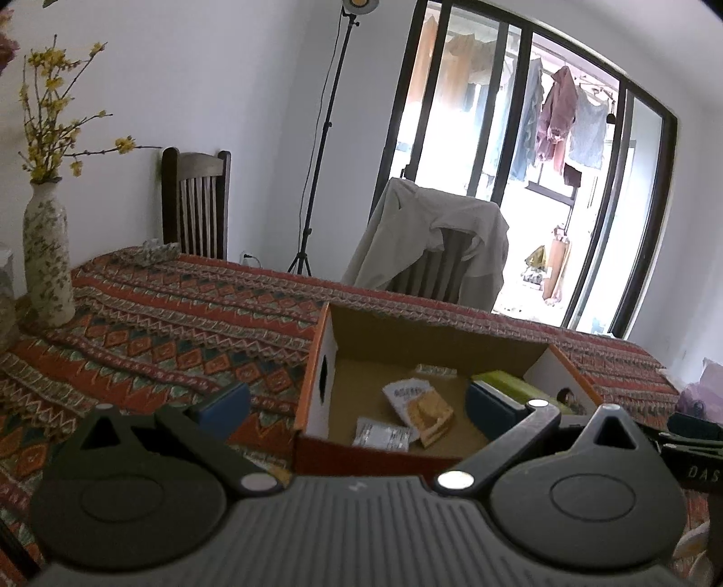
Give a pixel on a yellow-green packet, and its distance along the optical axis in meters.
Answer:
[511,382], 0.360 meters

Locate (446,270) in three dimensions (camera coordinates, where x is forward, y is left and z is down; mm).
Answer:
(1238, -329, -115)

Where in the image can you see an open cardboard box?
(316,375)

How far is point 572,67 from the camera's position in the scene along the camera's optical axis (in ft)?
6.728

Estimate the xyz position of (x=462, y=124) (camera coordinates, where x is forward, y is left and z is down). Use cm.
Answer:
(188.2, -65.9, -113.0)

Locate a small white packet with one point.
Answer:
(384, 434)

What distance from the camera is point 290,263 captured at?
1.981 metres

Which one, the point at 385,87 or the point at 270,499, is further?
the point at 385,87

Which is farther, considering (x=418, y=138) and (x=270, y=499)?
(x=418, y=138)

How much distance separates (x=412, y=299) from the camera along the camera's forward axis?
68.9 cm

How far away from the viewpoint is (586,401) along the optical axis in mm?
326

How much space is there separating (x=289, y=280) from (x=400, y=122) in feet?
5.182

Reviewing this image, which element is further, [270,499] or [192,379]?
[192,379]

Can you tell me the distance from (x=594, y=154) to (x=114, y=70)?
3.518 meters

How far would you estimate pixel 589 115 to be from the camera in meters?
2.263

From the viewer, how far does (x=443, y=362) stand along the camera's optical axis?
44.6cm

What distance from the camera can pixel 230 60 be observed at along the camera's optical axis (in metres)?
0.844

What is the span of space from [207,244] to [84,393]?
0.834 m

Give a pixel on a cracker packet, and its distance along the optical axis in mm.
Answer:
[418,402], 342 mm

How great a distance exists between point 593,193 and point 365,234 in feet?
10.484

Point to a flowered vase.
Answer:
(48, 262)

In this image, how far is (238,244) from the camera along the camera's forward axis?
1482 mm
